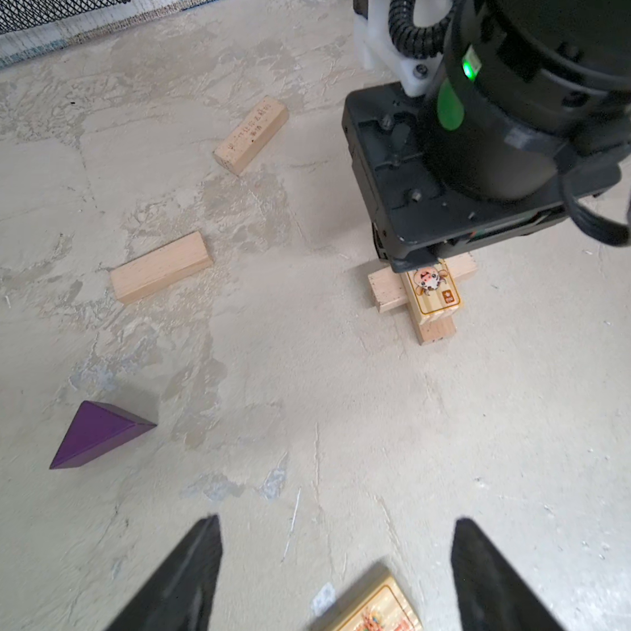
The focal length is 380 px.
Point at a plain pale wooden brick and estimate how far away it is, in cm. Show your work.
Position in the image: (182, 258)
Endpoints: (113, 290), (205, 247)
Span in the image = sqrt((205 - 113)^2 + (290 - 247)^2) = 102 px
Real span: about 7.6 cm
Depth = focal length * real span / span in the image = 380 * 7.6 / 102 = 28.3 cm
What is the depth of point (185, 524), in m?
0.248
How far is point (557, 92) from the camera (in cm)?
9.5
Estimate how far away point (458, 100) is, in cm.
11.9
